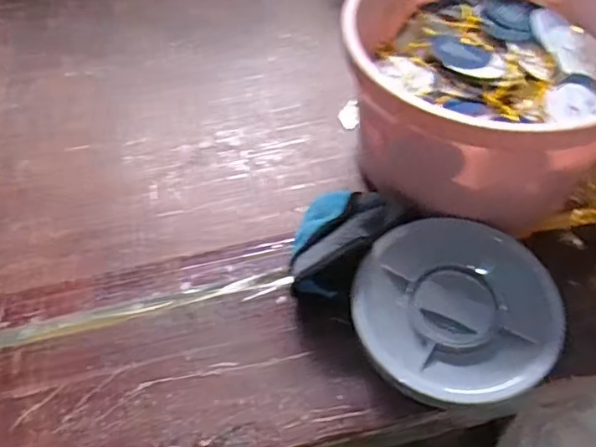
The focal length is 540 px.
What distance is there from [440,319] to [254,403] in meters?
0.14

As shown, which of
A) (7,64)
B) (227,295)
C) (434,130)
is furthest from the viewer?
(7,64)

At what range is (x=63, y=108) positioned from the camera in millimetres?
560

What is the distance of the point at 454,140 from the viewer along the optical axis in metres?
0.34

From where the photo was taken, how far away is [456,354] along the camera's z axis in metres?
0.36

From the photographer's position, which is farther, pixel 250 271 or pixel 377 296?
pixel 250 271

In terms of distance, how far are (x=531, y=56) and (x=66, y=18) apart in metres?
0.53

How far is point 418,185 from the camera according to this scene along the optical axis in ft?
1.30

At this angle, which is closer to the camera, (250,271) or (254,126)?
(250,271)

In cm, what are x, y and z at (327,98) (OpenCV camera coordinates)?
(3.0, -12.7, 54.3)

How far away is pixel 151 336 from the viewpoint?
409mm

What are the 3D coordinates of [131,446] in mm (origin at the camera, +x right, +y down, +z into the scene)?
(-112, 150, 361)

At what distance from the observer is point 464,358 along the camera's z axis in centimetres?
35.5

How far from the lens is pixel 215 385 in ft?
1.26

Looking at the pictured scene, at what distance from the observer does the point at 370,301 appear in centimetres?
37.2

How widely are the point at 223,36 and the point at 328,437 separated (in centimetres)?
44.9

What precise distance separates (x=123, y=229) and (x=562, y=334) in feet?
1.16

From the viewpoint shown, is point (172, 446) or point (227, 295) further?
point (227, 295)

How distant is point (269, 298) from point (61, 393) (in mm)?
163

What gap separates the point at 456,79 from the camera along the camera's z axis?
0.40m

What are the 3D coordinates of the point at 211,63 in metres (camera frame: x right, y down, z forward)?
(-0.094, -0.175, 0.586)

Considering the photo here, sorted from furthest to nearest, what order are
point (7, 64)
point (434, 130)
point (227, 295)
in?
point (7, 64) > point (227, 295) > point (434, 130)

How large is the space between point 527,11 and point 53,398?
475 mm
